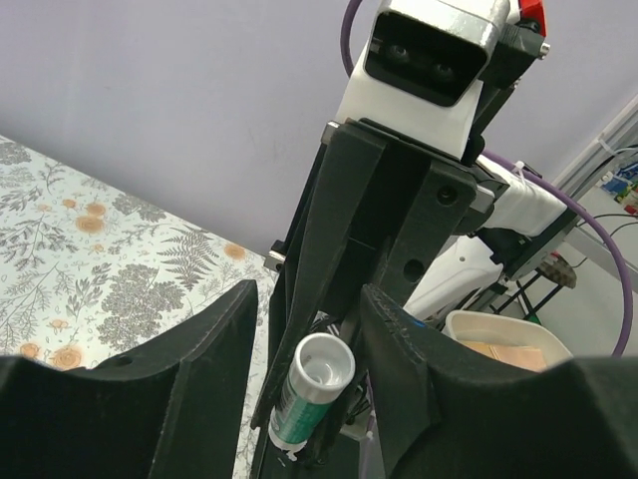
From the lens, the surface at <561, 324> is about 91 inches away.
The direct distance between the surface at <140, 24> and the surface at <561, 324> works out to 102 inches.
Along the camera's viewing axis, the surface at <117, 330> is 20 inches out.
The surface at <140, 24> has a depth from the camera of 23 inches.
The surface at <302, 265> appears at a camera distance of 6 inches.
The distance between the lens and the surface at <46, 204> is 24 inches.
